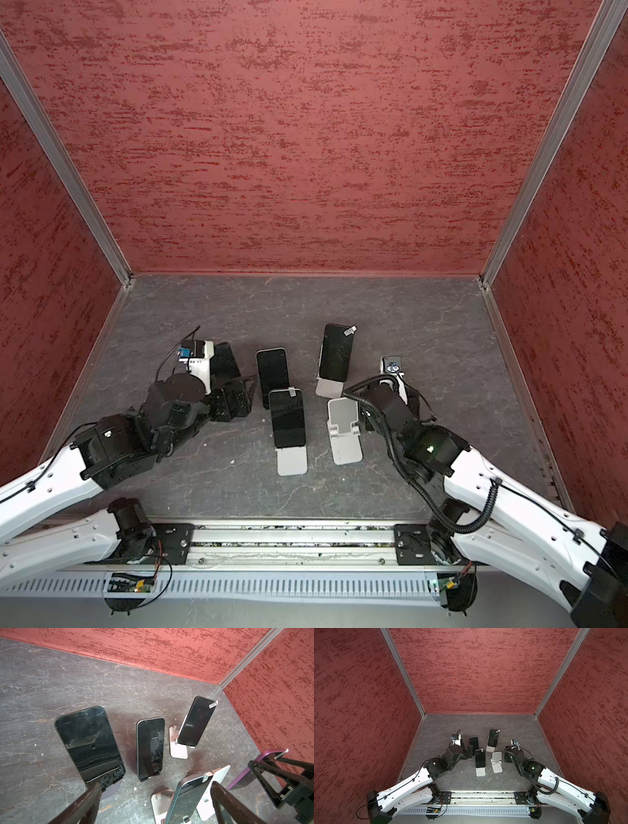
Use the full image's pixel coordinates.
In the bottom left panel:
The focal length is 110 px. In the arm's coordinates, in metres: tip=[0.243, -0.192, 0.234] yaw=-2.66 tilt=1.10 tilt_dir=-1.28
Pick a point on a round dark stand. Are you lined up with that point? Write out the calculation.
Round dark stand: at (114, 790)
Spot straight below the gripper: (123, 798)
Gap right in the picture ~ -0.026 m
Gap up in the picture ~ 0.015 m
Picture right, in the arm's axes = (cos(yaw), sin(yaw)) = (cos(-2.66), sin(-2.66)) = (-0.886, -0.463)
Picture up, in the arm's axes = (-sin(yaw), cos(yaw)) = (0.463, -0.886)
Move = gap right * picture right + gap up * picture up = -0.026 * (-0.886, -0.463) + 0.015 * (0.463, -0.886) = (0.030, -0.001) m
Target = tip + move = (0.243, -0.192) + (0.030, -0.001) = (0.273, -0.193) m
Length of the move = sqrt(0.030**2 + (-0.001)**2) = 0.030 m
Lined up (within 0.02 m)? 0.030 >= 0.02, so no
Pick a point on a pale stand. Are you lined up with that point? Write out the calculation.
Pale stand: at (159, 804)
Spot straight below the gripper: (123, 798)
Gap right in the picture ~ 0.092 m
Gap up in the picture ~ -0.012 m
Picture right, in the arm's axes = (cos(yaw), sin(yaw)) = (cos(-2.66), sin(-2.66)) = (-0.886, -0.463)
Picture up, in the arm's axes = (-sin(yaw), cos(yaw)) = (0.463, -0.886)
Move = gap right * picture right + gap up * picture up = 0.092 * (-0.886, -0.463) + (-0.012) * (0.463, -0.886) = (-0.087, -0.032) m
Target = tip + move = (0.243, -0.192) + (-0.087, -0.032) = (0.156, -0.224) m
Length of the move = sqrt((-0.087)**2 + (-0.032)**2) = 0.093 m
Lined up (within 0.02 m)? 0.093 >= 0.02, so no
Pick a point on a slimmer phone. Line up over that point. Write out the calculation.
Slimmer phone: at (150, 746)
Spot straight below the gripper: (123, 798)
Gap right in the picture ~ 0.034 m
Gap up in the picture ~ 0.094 m
Picture right, in the arm's axes = (cos(yaw), sin(yaw)) = (cos(-2.66), sin(-2.66)) = (-0.886, -0.463)
Picture up, in the arm's axes = (-sin(yaw), cos(yaw)) = (0.463, -0.886)
Move = gap right * picture right + gap up * picture up = 0.034 * (-0.886, -0.463) + 0.094 * (0.463, -0.886) = (0.013, -0.099) m
Target = tip + move = (0.243, -0.192) + (0.013, -0.099) = (0.256, -0.291) m
Length of the move = sqrt(0.013**2 + (-0.099)**2) = 0.100 m
Lined up before moving (within 0.02 m)? 0.100 >= 0.02, so no
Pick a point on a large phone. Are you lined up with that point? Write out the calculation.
Large phone: at (88, 745)
Spot straight below the gripper: (123, 798)
Gap right in the picture ~ -0.084 m
Gap up in the picture ~ 0.066 m
Picture right, in the arm's axes = (cos(yaw), sin(yaw)) = (cos(-2.66), sin(-2.66)) = (-0.886, -0.463)
Picture up, in the arm's axes = (-sin(yaw), cos(yaw)) = (0.463, -0.886)
Move = gap right * picture right + gap up * picture up = -0.084 * (-0.886, -0.463) + 0.066 * (0.463, -0.886) = (0.105, -0.020) m
Target = tip + move = (0.243, -0.192) + (0.105, -0.020) = (0.348, -0.212) m
Length of the move = sqrt(0.105**2 + (-0.020)**2) = 0.107 m
Lined up (within 0.02 m)? 0.107 >= 0.02, so no
